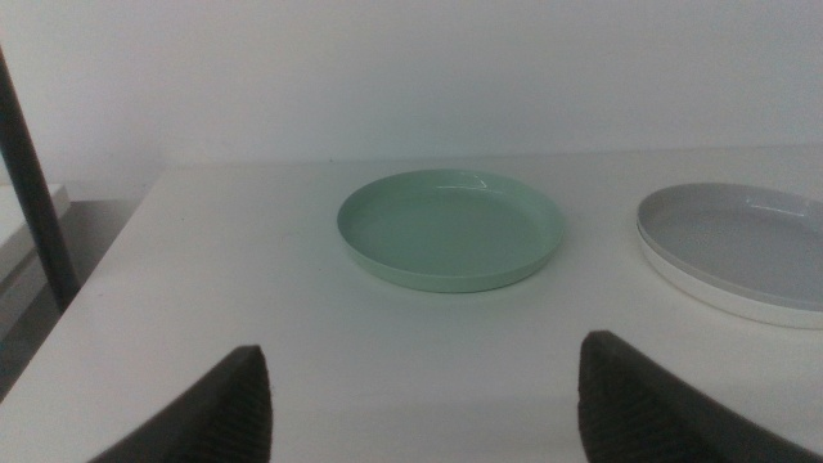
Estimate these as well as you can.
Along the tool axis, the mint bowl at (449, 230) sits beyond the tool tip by 14 inches.
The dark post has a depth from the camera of 16 inches.
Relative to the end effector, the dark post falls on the left.
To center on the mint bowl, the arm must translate right.
